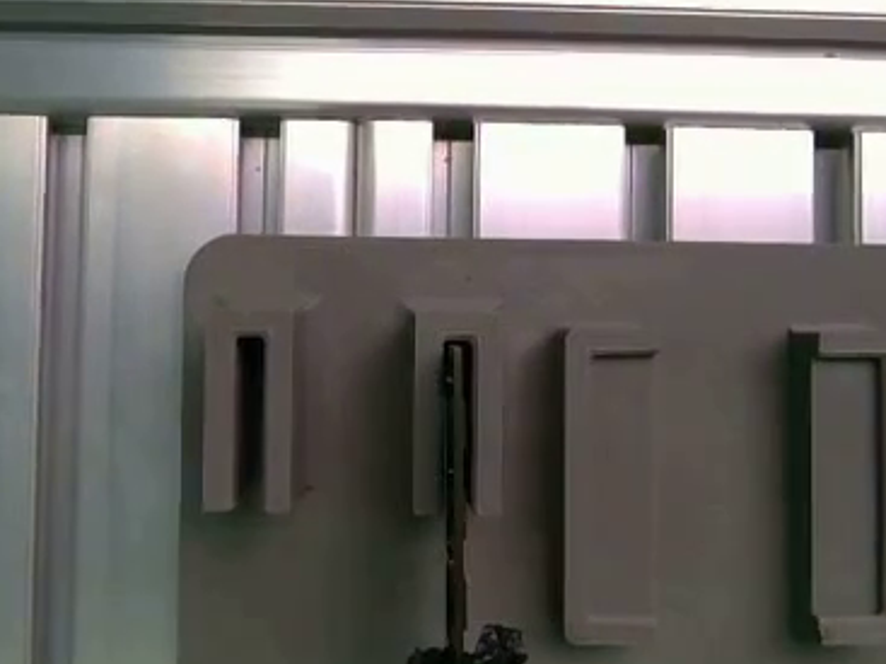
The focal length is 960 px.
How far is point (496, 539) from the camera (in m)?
0.187
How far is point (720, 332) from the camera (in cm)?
18.9
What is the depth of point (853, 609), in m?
0.178
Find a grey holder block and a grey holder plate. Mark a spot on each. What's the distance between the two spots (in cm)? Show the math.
Grey holder block: at (848, 373), depth ~ 18.0 cm
Grey holder plate: at (822, 510), depth ~ 17.9 cm
Difference in the image plane ~ 2.6 cm
Depth difference = 18.0 - 17.9 = 0.1 cm
Total distance = sqrt(difference in the image plane**2 + depth difference**2) = sqrt(2.6**2 + 0.1**2) = 2.6 cm
